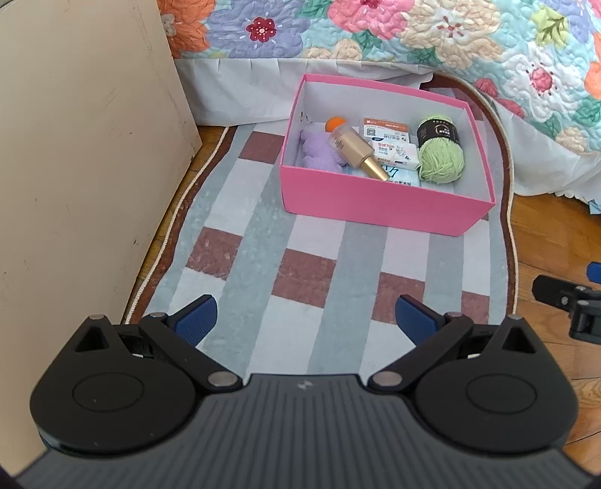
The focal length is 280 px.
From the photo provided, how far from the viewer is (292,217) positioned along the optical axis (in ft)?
1.337

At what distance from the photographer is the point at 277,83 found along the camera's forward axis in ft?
1.450

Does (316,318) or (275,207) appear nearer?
(316,318)

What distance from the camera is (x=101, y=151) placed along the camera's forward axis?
0.246m

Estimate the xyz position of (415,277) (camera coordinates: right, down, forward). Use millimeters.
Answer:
(157, 63, 370)

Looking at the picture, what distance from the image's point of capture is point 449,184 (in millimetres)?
423

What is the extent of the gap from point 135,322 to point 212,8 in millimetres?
470

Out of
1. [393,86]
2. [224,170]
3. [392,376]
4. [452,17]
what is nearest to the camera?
[392,376]

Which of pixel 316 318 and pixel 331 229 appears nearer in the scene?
pixel 316 318

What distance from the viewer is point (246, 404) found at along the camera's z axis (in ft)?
0.169

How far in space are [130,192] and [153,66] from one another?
0.559ft

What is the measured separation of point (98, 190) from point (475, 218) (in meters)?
0.483

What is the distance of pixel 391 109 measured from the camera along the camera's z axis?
0.430 m

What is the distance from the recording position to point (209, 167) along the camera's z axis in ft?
1.475

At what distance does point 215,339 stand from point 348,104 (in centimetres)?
41.6

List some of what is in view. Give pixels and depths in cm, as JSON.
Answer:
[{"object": "beige cabinet panel", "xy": [82, 169], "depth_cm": 22.4}, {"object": "pink box", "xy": [375, 205], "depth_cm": 35.5}, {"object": "floral quilt", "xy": [413, 34], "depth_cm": 32.4}, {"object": "orange ball", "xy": [335, 123], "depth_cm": 44.2}, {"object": "green yarn ball", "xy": [441, 160], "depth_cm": 37.7}, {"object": "gold bottle", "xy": [357, 152], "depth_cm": 39.3}]

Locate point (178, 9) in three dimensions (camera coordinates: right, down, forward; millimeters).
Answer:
(-184, -329, 284)

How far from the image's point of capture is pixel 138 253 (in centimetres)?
35.7
